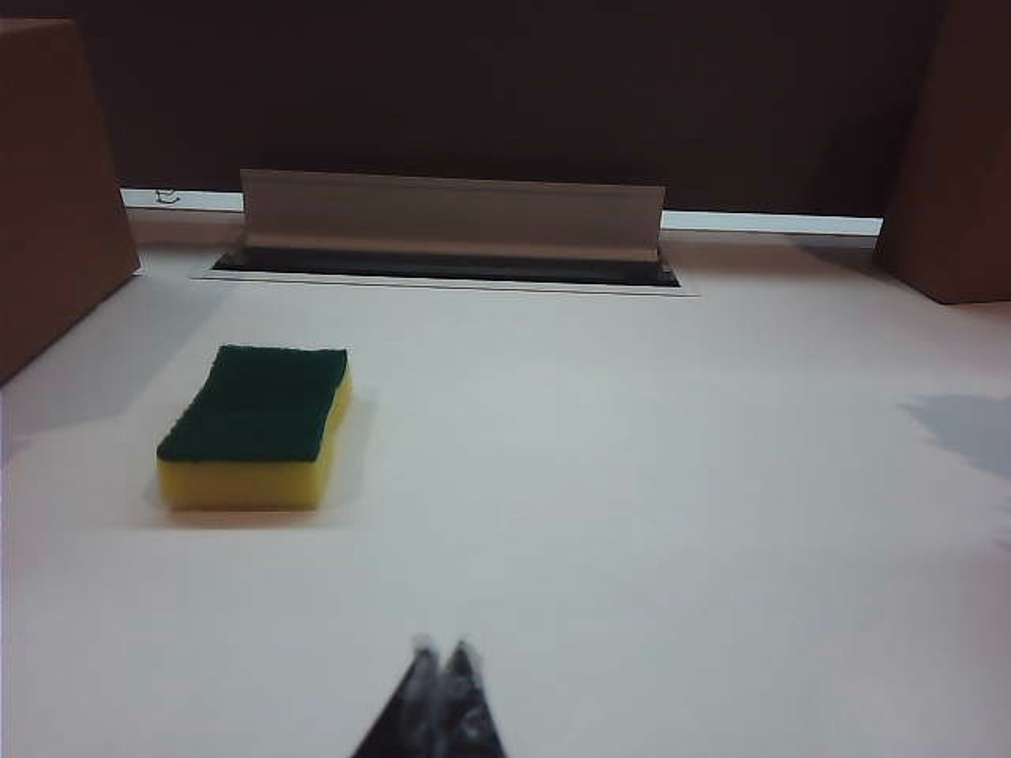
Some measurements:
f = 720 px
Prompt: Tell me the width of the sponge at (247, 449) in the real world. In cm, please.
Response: The sponge at (247, 449): about 7.2 cm.

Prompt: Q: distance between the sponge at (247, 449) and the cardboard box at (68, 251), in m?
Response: The distance is about 0.243 m.

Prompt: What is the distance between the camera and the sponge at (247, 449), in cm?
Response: Somewhere near 32.2 cm.

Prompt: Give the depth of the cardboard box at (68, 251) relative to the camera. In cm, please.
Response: It's 46.1 cm away.

